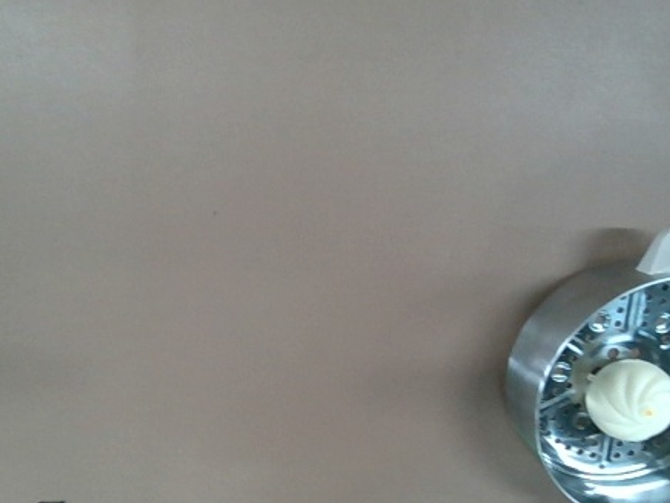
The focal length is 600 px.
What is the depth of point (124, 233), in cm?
55.2
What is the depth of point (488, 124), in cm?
52.6
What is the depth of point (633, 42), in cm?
50.8
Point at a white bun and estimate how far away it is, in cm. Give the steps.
Location: (632, 399)
Endpoints: (630, 359), (630, 442)
Size in the image = 442 − 359 = 83 px
Real size ≈ 7.9 cm
Distance = focal length × real size ÷ size in the image = 600 × 7.9 ÷ 83 = 57.1 cm
